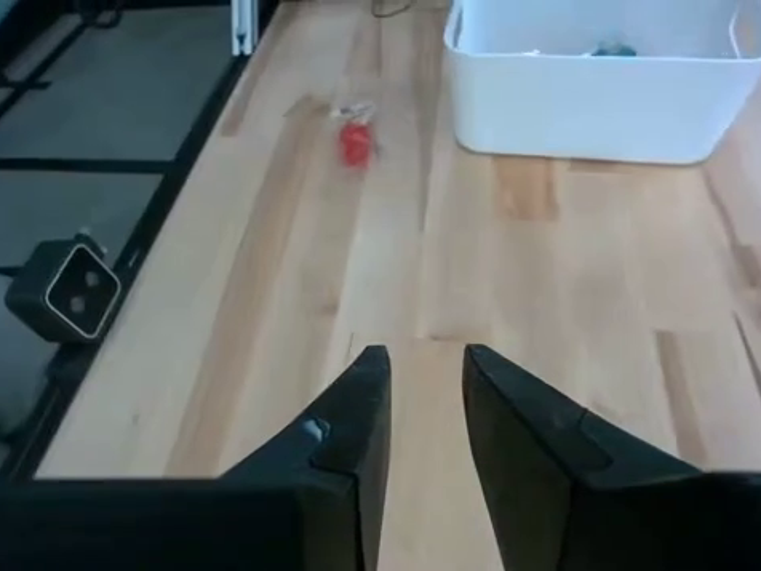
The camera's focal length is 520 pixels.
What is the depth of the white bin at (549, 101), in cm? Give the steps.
True size ≈ 17.6 cm
Edge pixels: (453, 82), (757, 82)
Size in the image = 757 − 453 = 304 px
Distance = focal length × true size / size in the image = 520 × 17.6 / 304 = 30.1 cm
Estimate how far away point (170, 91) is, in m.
2.142
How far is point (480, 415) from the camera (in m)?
0.093
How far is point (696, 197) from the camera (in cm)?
33.7
